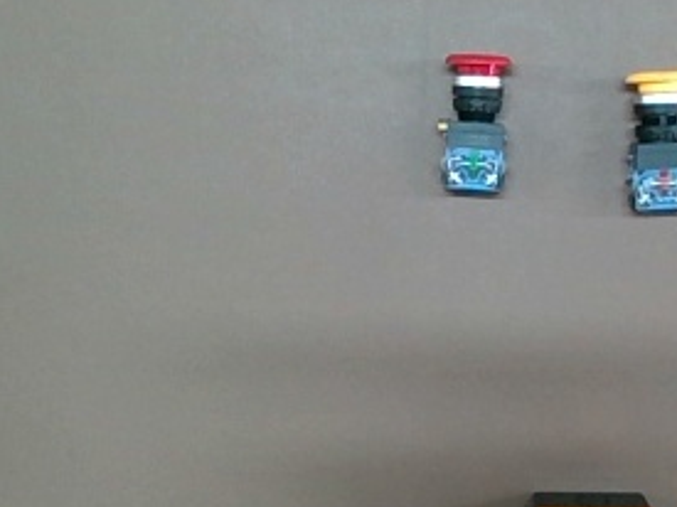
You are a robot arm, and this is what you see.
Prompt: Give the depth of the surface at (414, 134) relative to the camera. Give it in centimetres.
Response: 57.3

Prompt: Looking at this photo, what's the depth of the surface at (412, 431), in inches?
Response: 23.2

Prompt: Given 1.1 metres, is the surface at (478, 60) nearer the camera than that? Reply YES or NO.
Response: YES

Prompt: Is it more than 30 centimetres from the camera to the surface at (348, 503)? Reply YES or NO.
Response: YES

